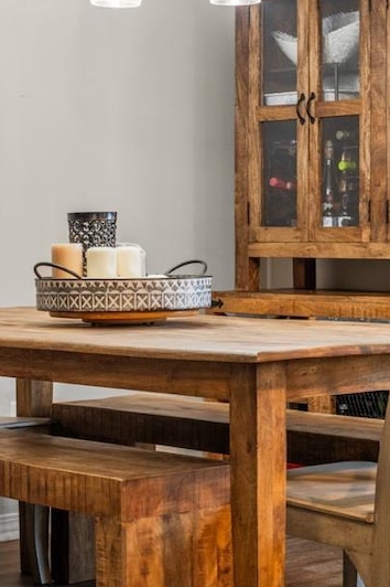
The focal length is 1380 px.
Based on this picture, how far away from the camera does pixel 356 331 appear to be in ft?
9.89

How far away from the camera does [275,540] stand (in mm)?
2539

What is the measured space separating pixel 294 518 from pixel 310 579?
51.2 inches

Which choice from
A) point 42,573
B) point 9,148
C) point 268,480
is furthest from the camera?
point 9,148

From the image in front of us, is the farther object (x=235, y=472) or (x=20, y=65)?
(x=20, y=65)

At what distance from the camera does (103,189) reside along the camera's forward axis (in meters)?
4.92

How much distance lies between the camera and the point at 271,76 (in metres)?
4.98

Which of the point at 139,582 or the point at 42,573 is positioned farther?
the point at 42,573

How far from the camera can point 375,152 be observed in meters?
4.65

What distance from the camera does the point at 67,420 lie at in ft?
12.6

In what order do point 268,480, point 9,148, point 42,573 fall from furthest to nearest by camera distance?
point 9,148
point 42,573
point 268,480

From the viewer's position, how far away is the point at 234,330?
120 inches

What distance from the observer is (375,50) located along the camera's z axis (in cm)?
464

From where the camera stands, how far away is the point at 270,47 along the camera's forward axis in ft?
16.4

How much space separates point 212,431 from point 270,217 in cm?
165

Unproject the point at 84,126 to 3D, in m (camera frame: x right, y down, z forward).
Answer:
(-0.39, -0.59, 4.85)

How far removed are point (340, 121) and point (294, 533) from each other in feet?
7.83

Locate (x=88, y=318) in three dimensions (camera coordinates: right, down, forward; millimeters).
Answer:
(-239, 56, 3107)

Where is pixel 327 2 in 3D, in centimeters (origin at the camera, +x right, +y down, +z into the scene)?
(46, -101, 480)

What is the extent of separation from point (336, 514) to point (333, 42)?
2544 mm

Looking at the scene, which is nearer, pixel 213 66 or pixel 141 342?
pixel 141 342

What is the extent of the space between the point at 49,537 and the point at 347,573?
3.79 feet

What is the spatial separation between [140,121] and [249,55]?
0.46 meters
